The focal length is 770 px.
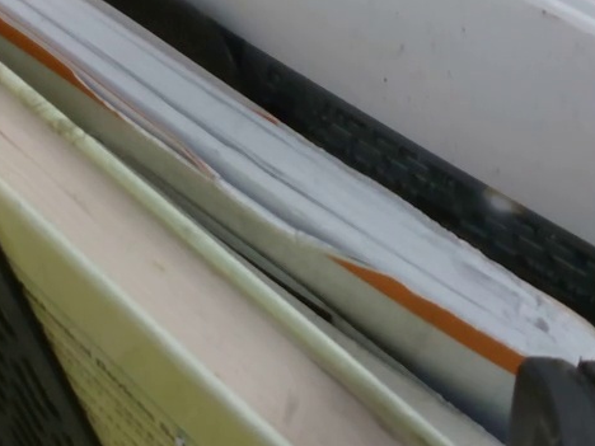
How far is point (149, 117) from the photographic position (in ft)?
0.632

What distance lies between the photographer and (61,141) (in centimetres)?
17.1

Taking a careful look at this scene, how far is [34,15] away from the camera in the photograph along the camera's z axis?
21.3 centimetres

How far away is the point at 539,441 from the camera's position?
0.097m

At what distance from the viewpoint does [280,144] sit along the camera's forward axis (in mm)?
189

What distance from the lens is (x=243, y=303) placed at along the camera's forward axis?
0.149 m

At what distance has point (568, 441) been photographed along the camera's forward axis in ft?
0.300

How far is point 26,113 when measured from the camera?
17.6 centimetres
